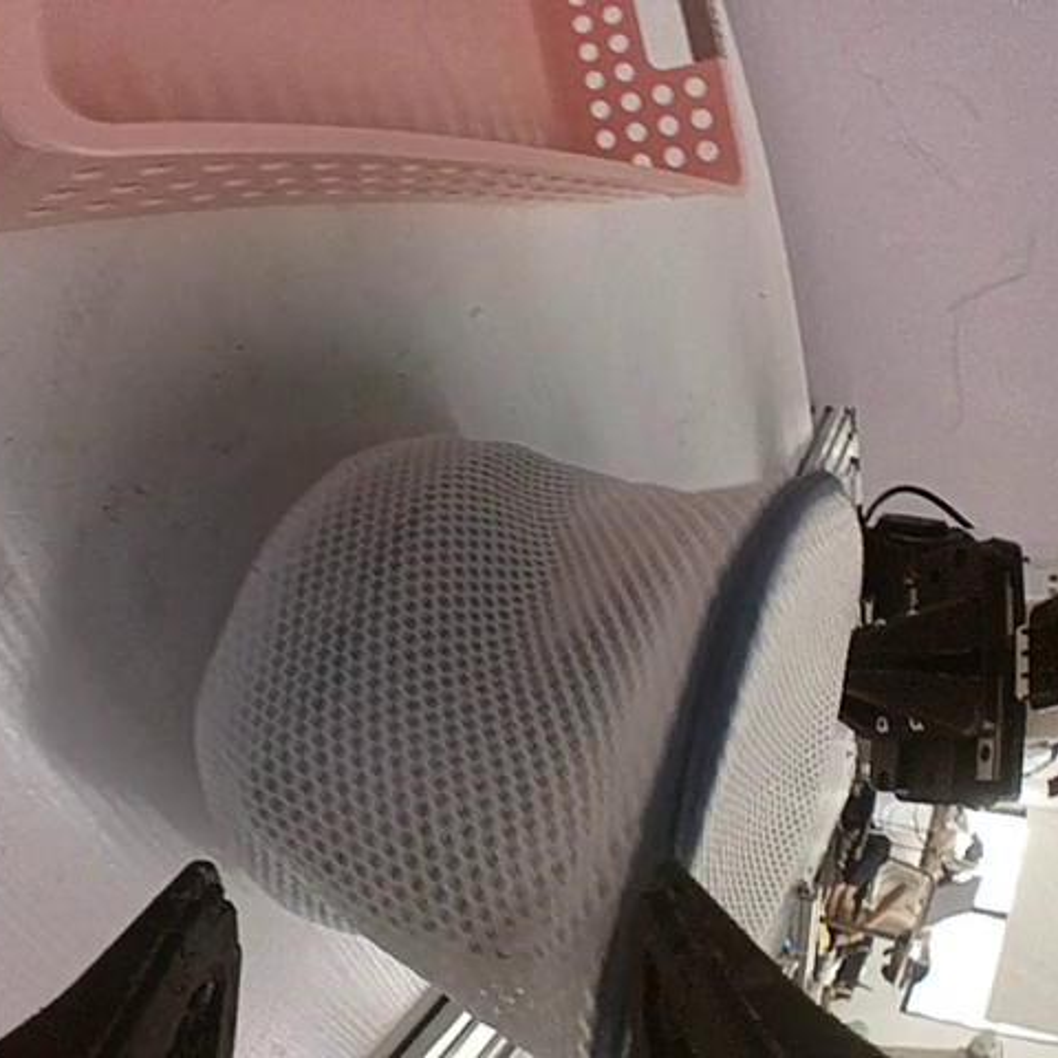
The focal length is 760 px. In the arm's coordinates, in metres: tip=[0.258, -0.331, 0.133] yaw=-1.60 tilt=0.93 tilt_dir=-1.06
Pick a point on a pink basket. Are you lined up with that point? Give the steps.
Pink basket: at (117, 71)
Where the gripper would land if it went straight down: (74, 711)
Error right in the image ~ 0.001 m
Error up in the image ~ 0.172 m
Image right, in the arm's axes = (cos(yaw), sin(yaw)) = (cos(-1.60), sin(-1.60)) = (-0.029, -1.000)
Image up, in the arm's axes = (-sin(yaw), cos(yaw)) = (1.000, -0.029)
Move = error right * image right + error up * image up = 0.001 * (-0.029, -1.000) + 0.172 * (1.000, -0.029) = (0.172, -0.006) m
New position = tip + move = (0.258, -0.331) + (0.172, -0.006) = (0.430, -0.337) m
Distance to move = sqrt(0.172**2 + (-0.006)**2) = 0.172 m
Lined up (within 0.02 m)? 0.172 >= 0.02, so no
